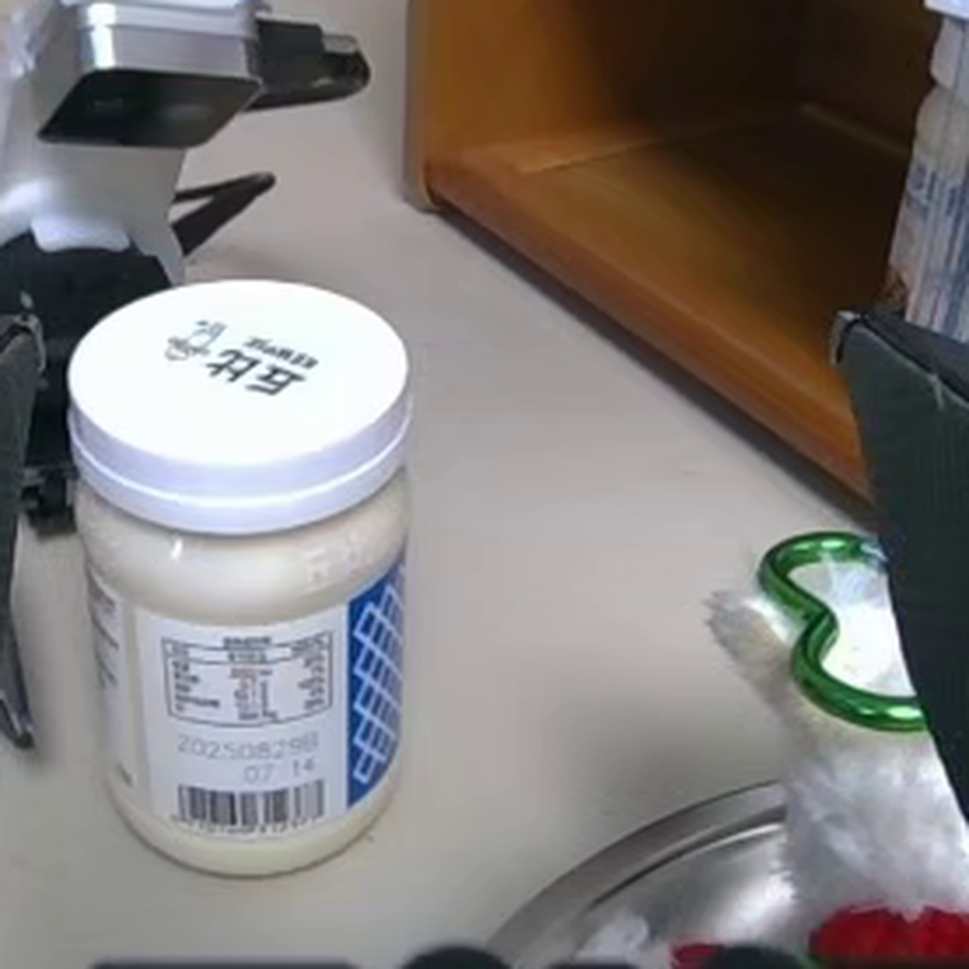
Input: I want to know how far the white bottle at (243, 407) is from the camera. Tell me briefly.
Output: The white bottle at (243, 407) appears at a camera distance of 8.3 inches.
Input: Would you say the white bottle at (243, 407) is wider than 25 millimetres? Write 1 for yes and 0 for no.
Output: 1
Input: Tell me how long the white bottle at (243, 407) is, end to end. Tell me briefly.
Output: Measured along its longest side, the white bottle at (243, 407) is about 3.9 inches.
